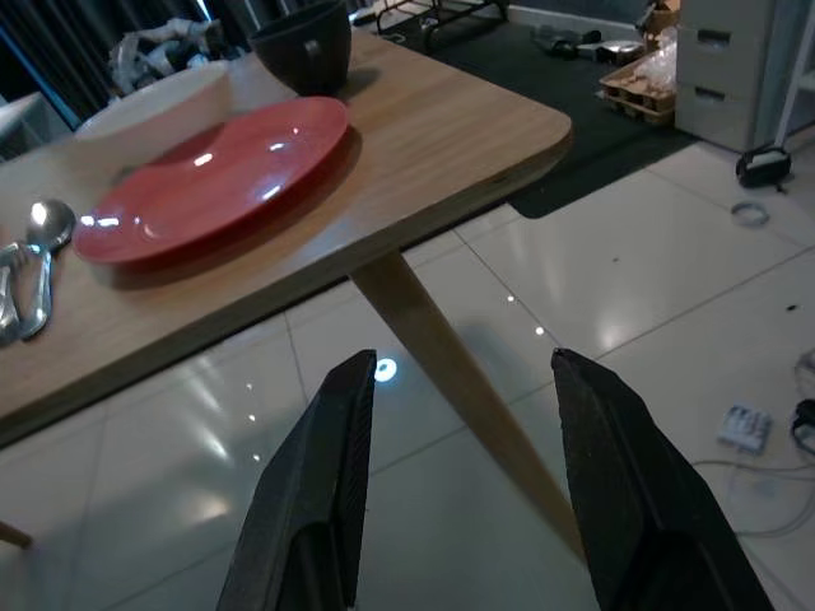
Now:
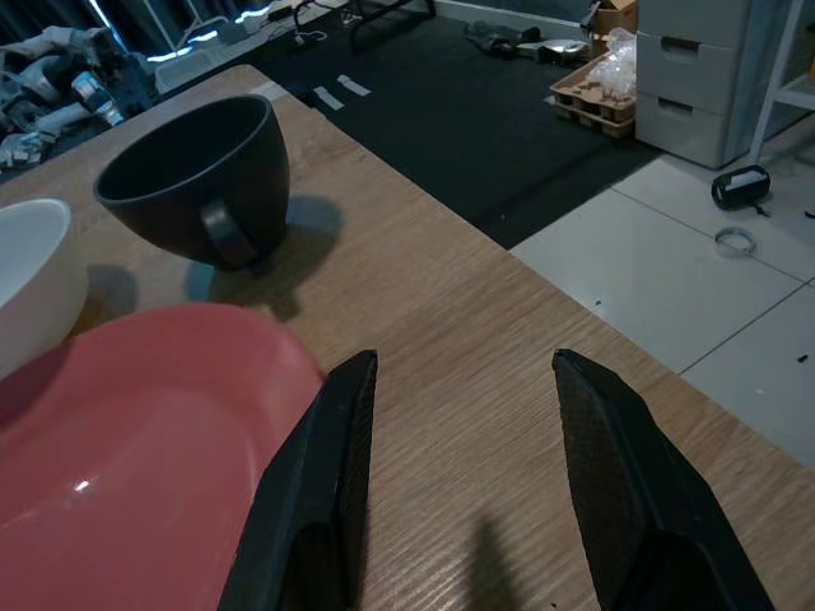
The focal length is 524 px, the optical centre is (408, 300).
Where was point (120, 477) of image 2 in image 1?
[253, 167]
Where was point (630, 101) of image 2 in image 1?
[672, 92]
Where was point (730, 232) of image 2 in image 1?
[747, 205]
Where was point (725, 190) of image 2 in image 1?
[746, 168]
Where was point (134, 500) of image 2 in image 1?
[261, 170]
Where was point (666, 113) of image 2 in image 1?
[702, 102]
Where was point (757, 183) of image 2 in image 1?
[777, 163]
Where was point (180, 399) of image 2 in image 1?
[284, 140]
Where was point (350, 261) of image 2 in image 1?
[381, 89]
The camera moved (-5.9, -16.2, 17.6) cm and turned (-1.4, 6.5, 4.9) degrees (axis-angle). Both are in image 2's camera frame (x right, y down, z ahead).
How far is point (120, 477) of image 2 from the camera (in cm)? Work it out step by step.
In image 1: (253, 167)
Lens distortion: small
With the camera's turn undone = (253, 167) rotated by (1.4, -6.5, -4.9) degrees = (172, 164)
Disparity in y = 164 - 477 = -313 px
Pixels from centre = 164 - 300 = -136 px
Depth = (focal length * move down - pixels from centre * move ahead) / disparity = (524 * (-16.2) - (-136) * 17.6) / (-313) = (-8488.8 - (-2393.6)) / (-313) = -6095.2 / (-313) = 19.5 cm
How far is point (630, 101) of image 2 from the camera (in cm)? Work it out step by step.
In image 1: (672, 92)
Lens distortion: small
With the camera's turn undone = (672, 92) rotated by (1.4, -6.5, -4.9) degrees = (585, 69)
Disparity in x = 585 - 630 = -45 px
Pixels from centre = 585 - 408 = 177 px
Depth = (focal length * move right - pixels from centre * move ahead) / disparity = (524 * (-5.9) - 177 * 17.6) / (-45) = (-3091.6 - 3115.2) / (-45) = -6206.8 / (-45) = 137.9 cm
